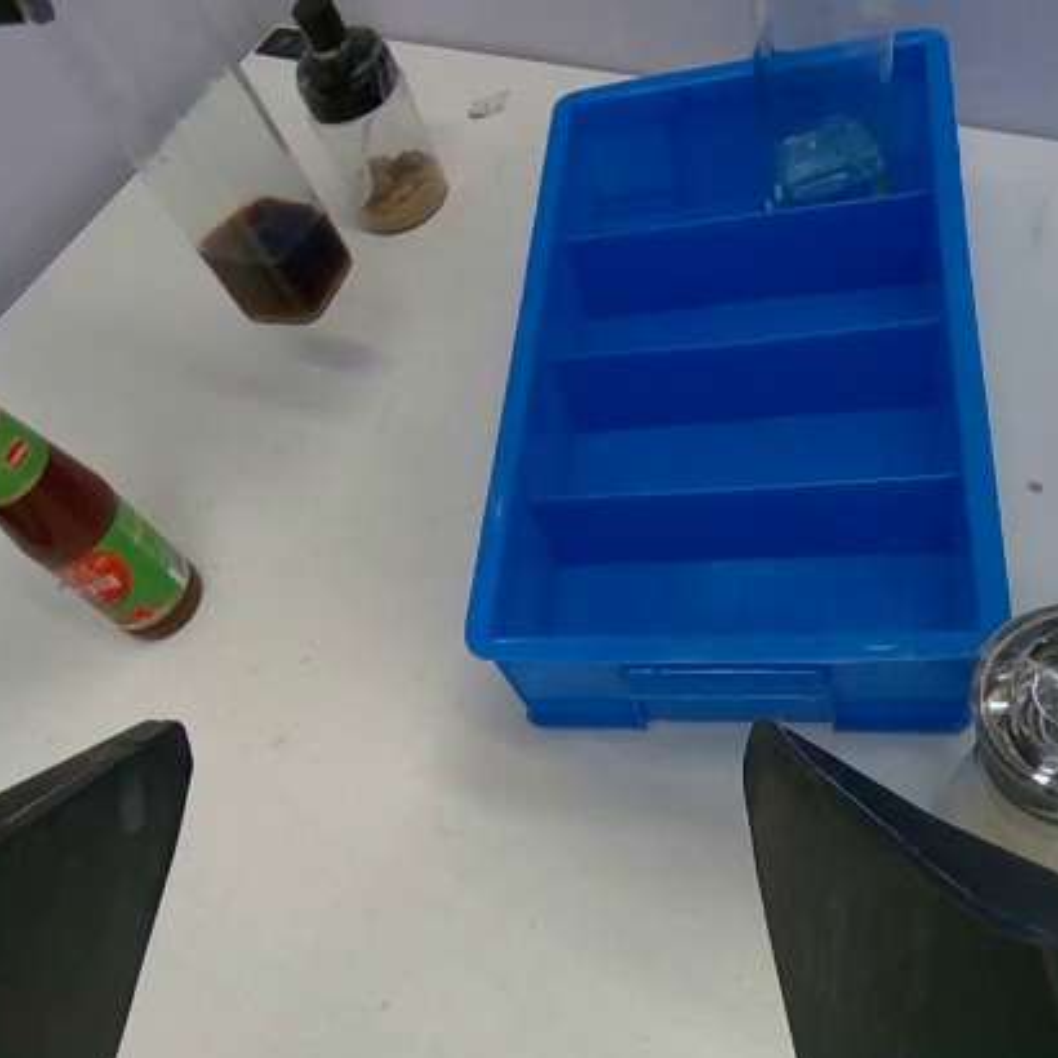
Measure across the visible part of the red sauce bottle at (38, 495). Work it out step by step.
Real size ≈ 4.6 cm
Endpoints: (6, 530), (73, 459)
Apparent size = √((73 − 6)² + (530 − 459)²) = 98 px
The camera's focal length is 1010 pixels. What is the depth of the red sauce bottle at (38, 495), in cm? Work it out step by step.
Depth = focal length × real size / apparent size = 1010 × 4.6 / 98 = 47.4 cm
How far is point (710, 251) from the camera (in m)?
0.522
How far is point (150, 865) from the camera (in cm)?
13.7
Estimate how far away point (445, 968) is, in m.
0.429
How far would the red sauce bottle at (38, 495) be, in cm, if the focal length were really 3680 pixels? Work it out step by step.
Depth = focal length × real size / apparent size = 3680 × 4.6 / 98 = 172.7 cm
